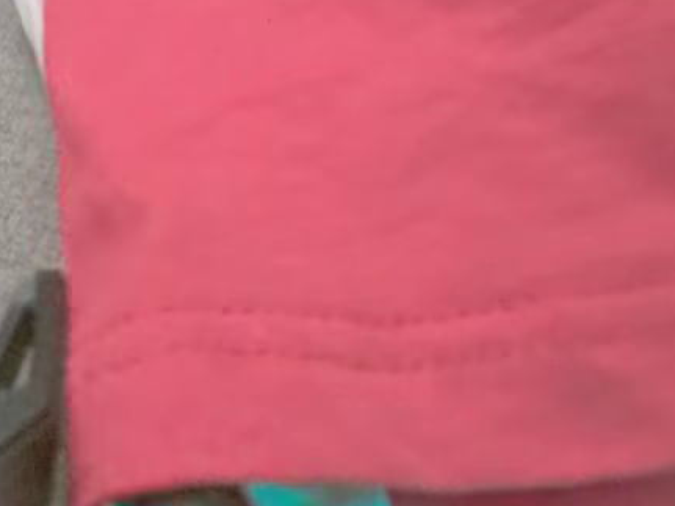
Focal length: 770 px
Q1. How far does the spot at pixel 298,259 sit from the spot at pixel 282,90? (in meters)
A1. about 0.027 meters

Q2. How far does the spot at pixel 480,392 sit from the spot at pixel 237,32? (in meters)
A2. about 0.059 meters

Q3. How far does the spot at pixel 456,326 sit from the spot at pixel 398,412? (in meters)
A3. about 0.012 meters

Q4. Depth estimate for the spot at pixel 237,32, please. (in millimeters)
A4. about 111 millimeters

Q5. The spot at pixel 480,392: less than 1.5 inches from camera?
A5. no

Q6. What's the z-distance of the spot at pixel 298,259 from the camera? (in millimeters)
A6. about 90 millimeters

